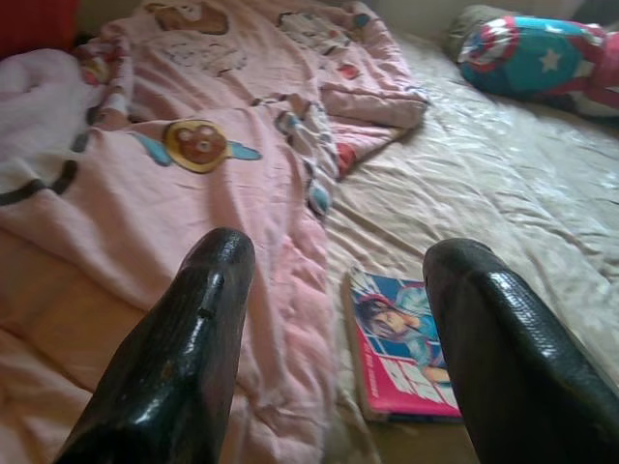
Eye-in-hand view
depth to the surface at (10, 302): 23.0 cm
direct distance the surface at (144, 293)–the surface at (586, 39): 141.3 cm
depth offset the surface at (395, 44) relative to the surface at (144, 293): 77.3 cm
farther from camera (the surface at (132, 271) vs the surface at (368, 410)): the surface at (368, 410)
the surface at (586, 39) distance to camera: 113.8 cm
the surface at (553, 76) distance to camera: 115.3 cm
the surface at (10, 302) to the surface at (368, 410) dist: 25.9 cm
